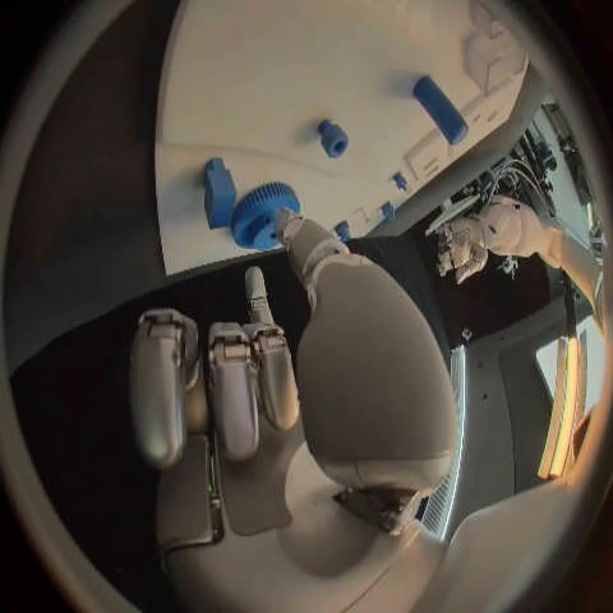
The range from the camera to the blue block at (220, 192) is 7.1 cm.
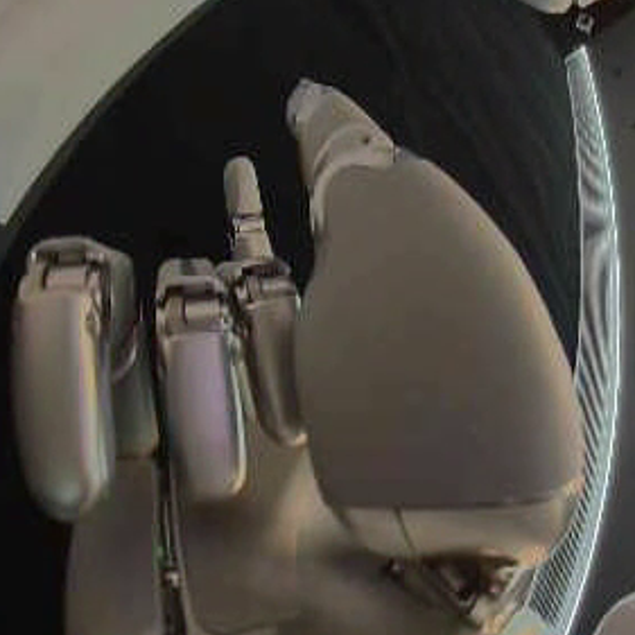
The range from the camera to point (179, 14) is 19.1 cm.
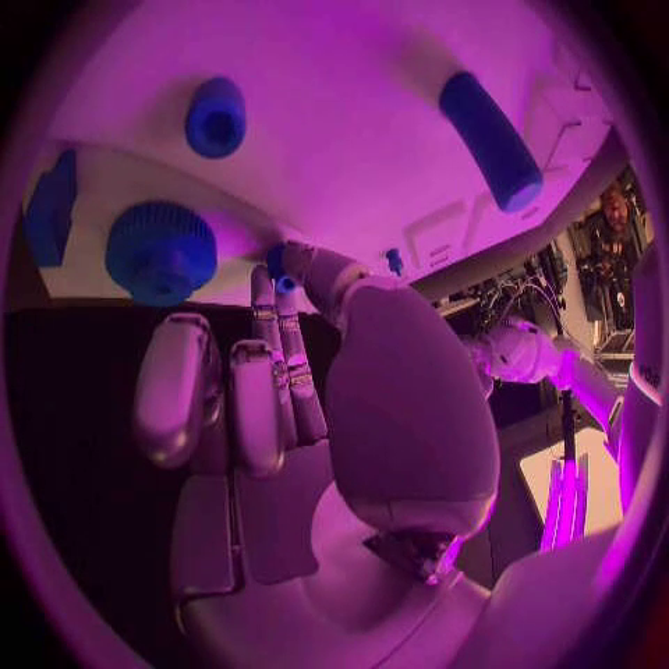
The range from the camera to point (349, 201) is 9.5 cm.
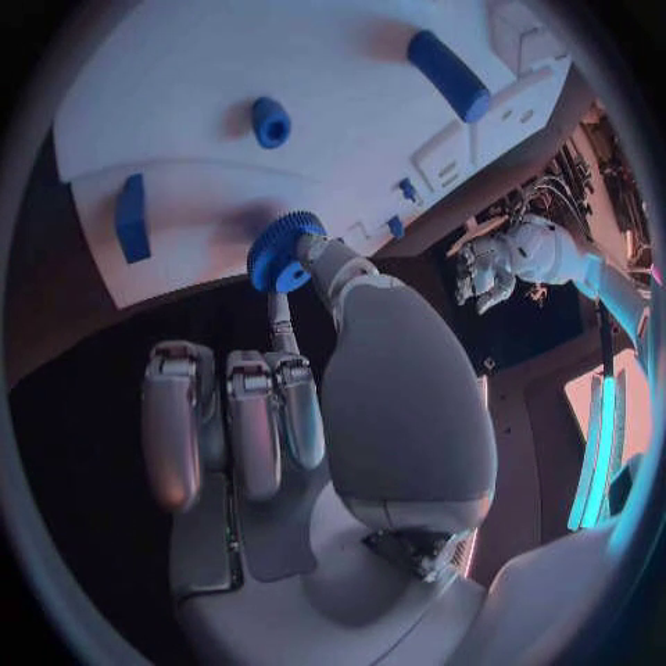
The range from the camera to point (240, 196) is 9.7 cm.
